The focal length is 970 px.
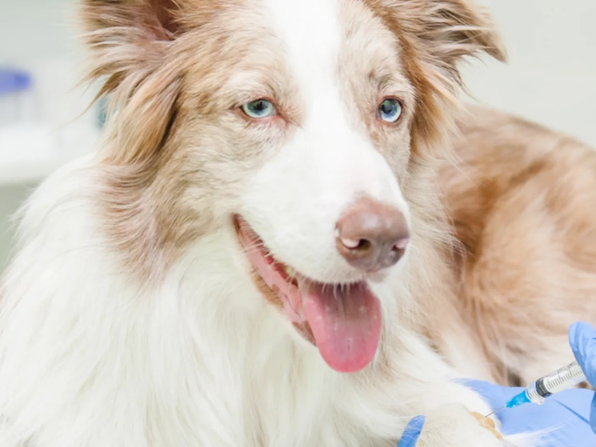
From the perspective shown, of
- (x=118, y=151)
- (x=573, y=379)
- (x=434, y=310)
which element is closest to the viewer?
(x=573, y=379)

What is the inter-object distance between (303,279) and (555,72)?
1589 millimetres

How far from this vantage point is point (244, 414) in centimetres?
128

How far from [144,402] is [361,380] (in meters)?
0.29

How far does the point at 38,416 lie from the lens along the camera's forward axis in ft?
4.07

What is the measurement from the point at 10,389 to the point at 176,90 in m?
0.44

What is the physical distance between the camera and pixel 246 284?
121 cm

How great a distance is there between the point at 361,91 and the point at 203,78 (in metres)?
0.20

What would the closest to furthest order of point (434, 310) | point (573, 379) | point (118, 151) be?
point (573, 379) → point (118, 151) → point (434, 310)

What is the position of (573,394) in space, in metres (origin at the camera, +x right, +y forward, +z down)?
(0.37, 1.29, 0.23)

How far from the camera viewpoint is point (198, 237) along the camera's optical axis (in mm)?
1219

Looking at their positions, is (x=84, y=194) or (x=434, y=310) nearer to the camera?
(x=84, y=194)

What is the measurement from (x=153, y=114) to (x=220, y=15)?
151mm

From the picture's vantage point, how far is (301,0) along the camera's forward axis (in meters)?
1.22

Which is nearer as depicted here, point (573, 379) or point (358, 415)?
point (573, 379)

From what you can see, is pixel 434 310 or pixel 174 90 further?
pixel 434 310

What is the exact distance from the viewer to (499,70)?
2644mm

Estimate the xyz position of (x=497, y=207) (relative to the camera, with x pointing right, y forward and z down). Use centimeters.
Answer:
(36, 175, -3)

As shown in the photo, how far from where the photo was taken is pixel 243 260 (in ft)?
3.88

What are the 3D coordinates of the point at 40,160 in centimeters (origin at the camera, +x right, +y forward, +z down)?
(-63, 240, -15)

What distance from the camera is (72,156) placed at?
97.0 inches

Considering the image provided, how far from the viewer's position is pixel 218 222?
3.92ft

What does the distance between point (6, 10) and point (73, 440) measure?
1.71 meters
